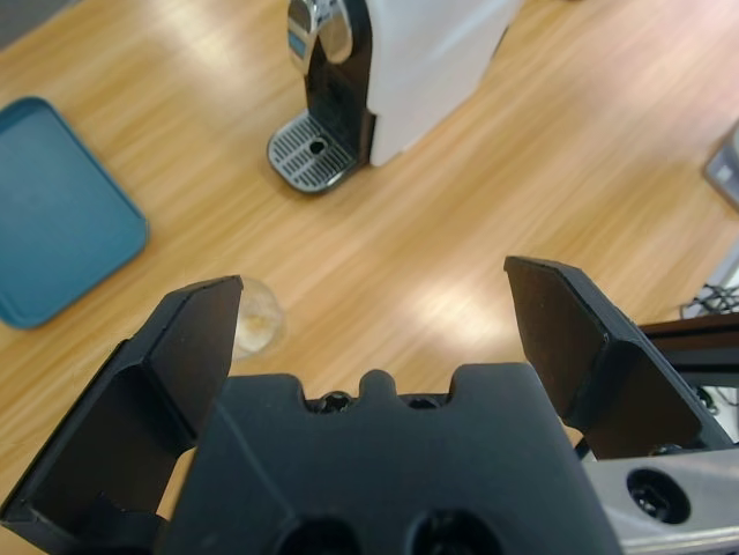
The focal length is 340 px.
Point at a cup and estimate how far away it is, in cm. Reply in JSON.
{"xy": [256, 317], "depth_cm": 36.5}
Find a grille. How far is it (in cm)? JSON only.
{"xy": [308, 150], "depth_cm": 37.6}
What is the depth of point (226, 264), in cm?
37.0
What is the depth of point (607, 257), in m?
0.422
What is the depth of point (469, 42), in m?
0.314
